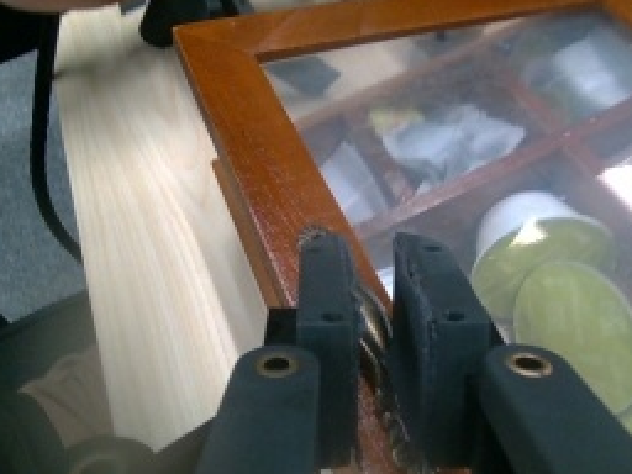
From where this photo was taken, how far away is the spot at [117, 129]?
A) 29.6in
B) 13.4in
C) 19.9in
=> B) 13.4in
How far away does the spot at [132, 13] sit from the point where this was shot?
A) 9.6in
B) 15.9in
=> B) 15.9in
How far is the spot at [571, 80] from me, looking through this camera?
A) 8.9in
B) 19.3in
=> A) 8.9in
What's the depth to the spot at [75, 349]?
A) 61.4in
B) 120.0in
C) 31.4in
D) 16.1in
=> D) 16.1in
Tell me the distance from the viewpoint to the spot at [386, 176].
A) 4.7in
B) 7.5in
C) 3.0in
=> B) 7.5in
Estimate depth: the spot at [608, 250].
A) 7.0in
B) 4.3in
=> A) 7.0in
